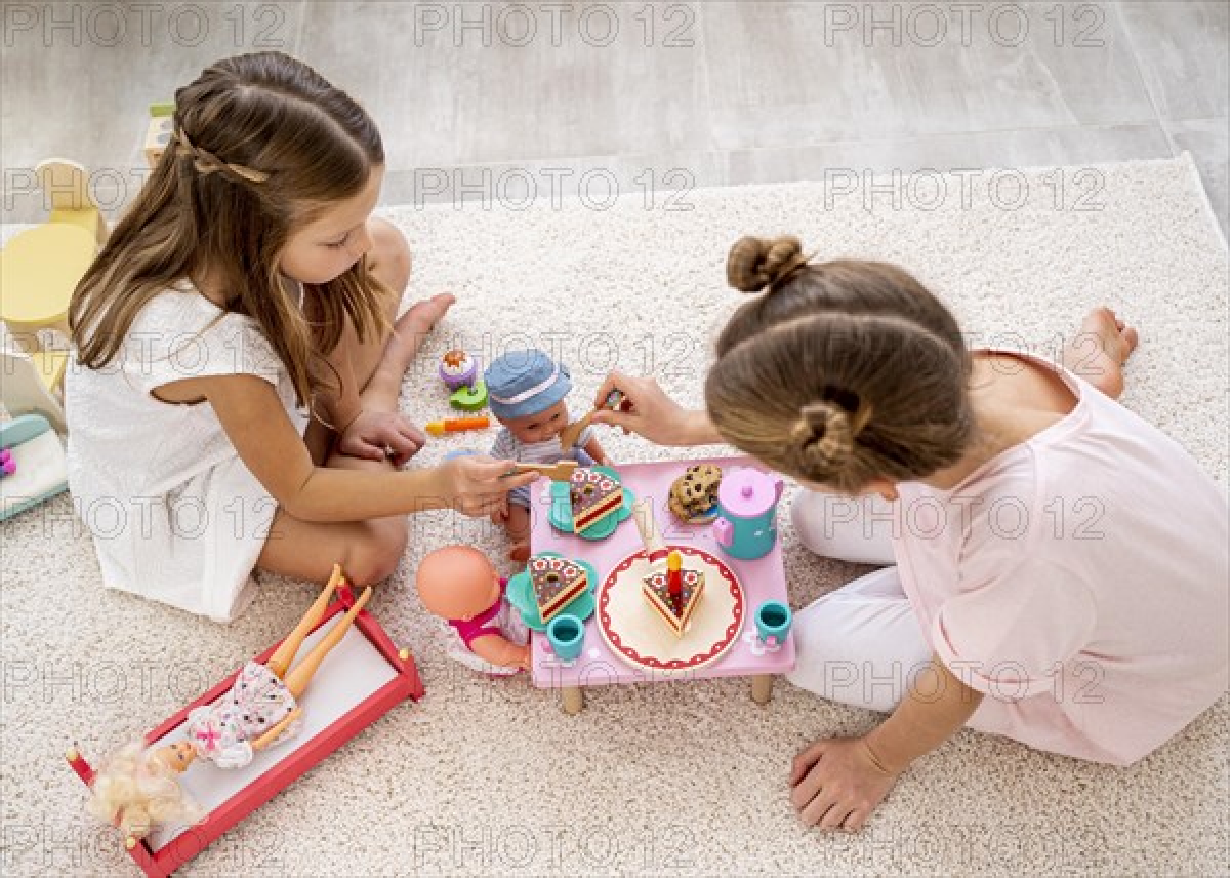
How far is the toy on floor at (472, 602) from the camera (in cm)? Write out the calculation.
Edge pixels: (436, 548), (515, 673)
Actual span ≈ 14.6 cm
Span in the image = sqrt((515 - 436)^2 + (673 - 548)^2) = 148 px
Focal length ≈ 1200 px
Depth = focal length * actual span / span in the image = 1200 * 14.6 / 148 = 118.4 cm
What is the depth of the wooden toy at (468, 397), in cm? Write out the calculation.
Edge pixels: (449, 396), (488, 396)
Actual span ≈ 4.8 cm
Span in the image = 488 - 449 = 39 px
Depth = focal length * actual span / span in the image = 1200 * 4.8 / 39 = 147.7 cm
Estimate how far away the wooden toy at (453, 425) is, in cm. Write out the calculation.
Edge pixels: (424, 429), (490, 420)
Actual span ≈ 8.2 cm
Span in the image = sqrt((490 - 424)^2 + (429 - 420)^2) = 67 px
Depth = focal length * actual span / span in the image = 1200 * 8.2 / 67 = 146.9 cm
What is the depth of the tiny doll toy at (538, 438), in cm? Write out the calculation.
Edge pixels: (507, 351), (525, 561)
Actual span ≈ 21.5 cm
Span in the image = sqrt((525 - 507)^2 + (561 - 351)^2) = 211 px
Depth = focal length * actual span / span in the image = 1200 * 21.5 / 211 = 122.3 cm
